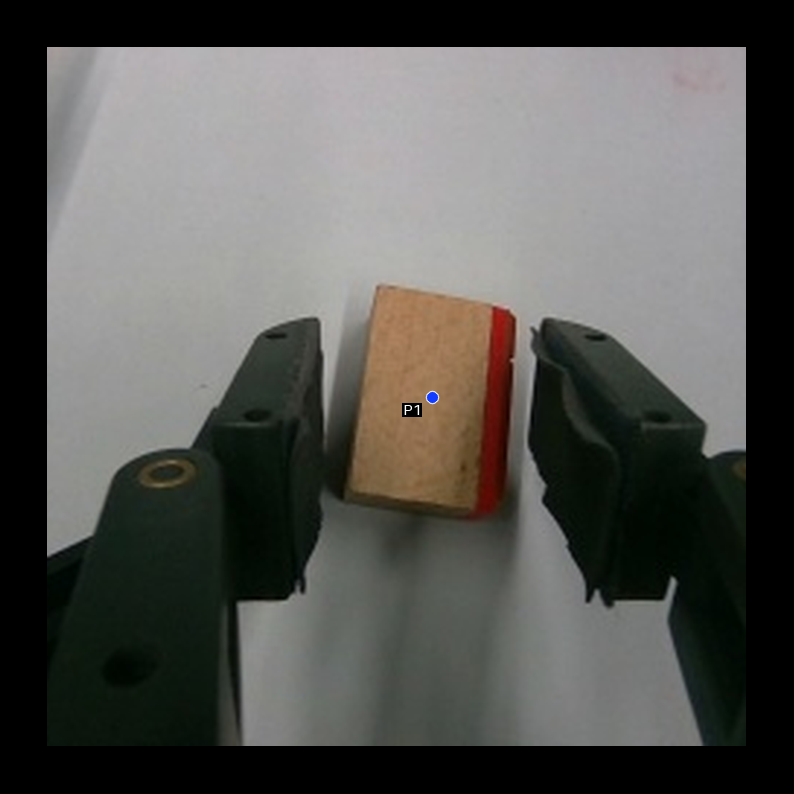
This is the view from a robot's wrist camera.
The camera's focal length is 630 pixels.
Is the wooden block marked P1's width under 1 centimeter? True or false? False
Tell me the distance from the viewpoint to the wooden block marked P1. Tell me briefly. I'd estimate 10 centimeters.
